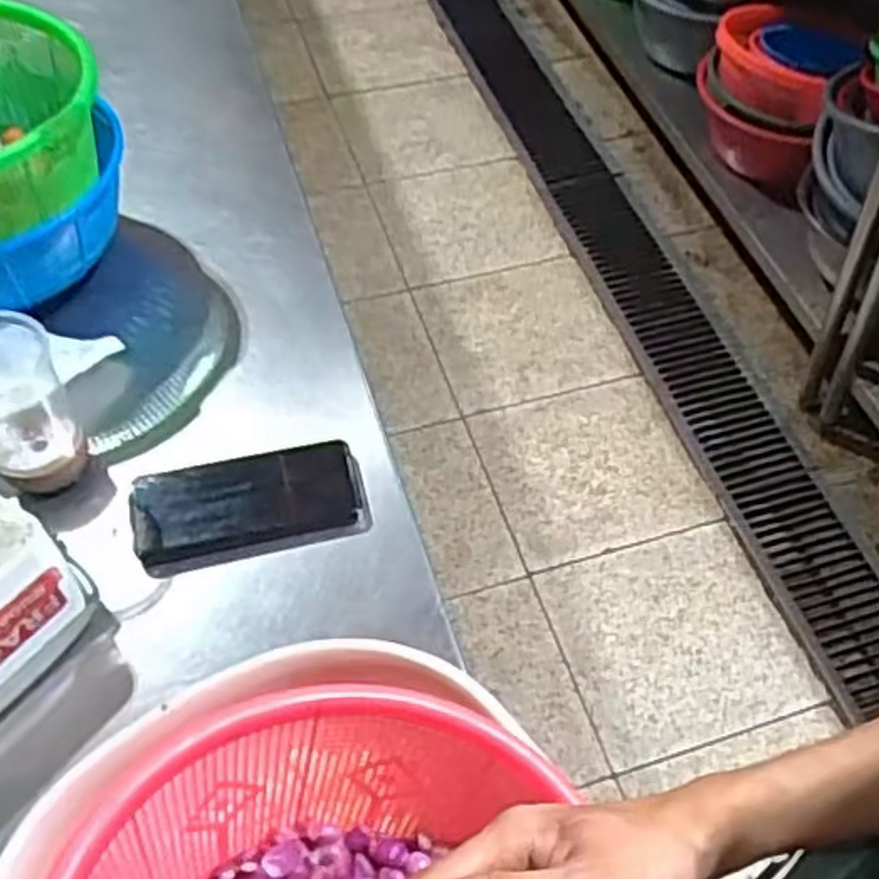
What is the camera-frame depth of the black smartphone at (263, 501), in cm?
72.0
